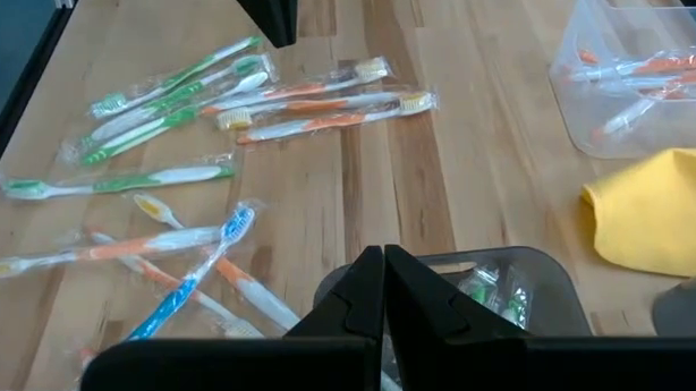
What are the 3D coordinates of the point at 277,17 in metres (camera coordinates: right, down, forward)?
(-0.054, -0.136, 0.279)

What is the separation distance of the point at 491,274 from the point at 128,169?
31.2 cm

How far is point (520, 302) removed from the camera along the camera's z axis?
0.204 m

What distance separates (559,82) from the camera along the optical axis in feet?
1.179

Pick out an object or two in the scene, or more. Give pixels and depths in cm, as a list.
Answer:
- bin (537,288): 20.3 cm

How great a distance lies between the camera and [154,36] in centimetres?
41.6

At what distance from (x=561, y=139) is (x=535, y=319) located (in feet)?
0.665

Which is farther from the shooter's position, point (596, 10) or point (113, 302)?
point (596, 10)

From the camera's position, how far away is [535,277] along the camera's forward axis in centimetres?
20.3

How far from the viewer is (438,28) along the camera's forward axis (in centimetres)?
41.3

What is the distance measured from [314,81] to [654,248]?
1.076ft

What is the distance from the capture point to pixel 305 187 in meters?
0.318

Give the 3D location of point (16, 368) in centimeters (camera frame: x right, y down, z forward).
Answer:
(-22.7, 11.9, 25.2)

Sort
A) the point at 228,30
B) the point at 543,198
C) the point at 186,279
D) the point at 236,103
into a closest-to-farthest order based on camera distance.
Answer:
the point at 186,279, the point at 543,198, the point at 236,103, the point at 228,30

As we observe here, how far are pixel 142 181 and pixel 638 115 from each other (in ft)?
1.450

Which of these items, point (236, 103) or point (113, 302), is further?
point (236, 103)

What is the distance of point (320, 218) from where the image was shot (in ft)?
0.994

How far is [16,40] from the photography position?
417 millimetres
